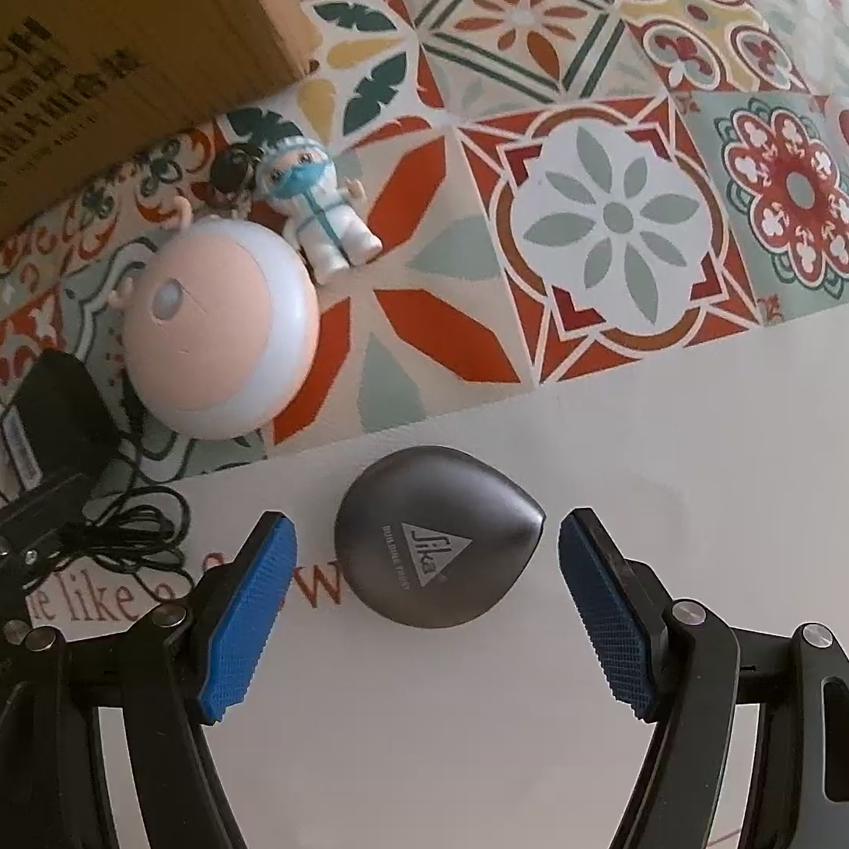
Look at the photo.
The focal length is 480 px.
object width the smooth grey satin-finish mouse at (x=438, y=533): 0.053 meters
lens-to-smooth grey satin-finish mouse at (x=438, y=533) distance: 0.124 meters
estimated depth of the small figurine at (x=295, y=176): 0.132 meters
